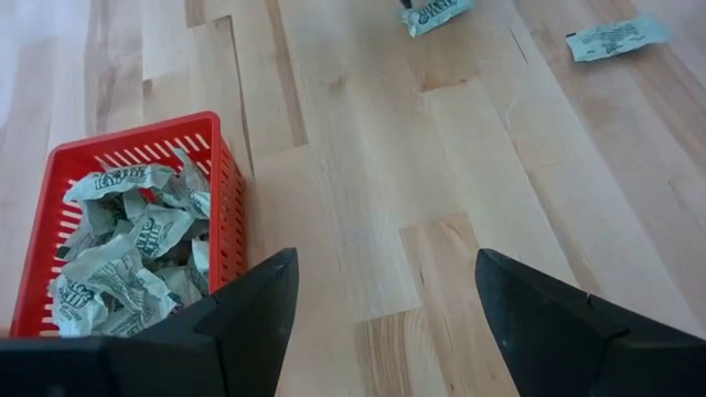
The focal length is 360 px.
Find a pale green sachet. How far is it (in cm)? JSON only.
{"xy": [597, 43], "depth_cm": 23.9}
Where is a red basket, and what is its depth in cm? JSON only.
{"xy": [138, 145], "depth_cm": 22.2}
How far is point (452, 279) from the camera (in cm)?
20.9
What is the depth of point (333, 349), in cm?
20.6
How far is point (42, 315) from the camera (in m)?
0.190
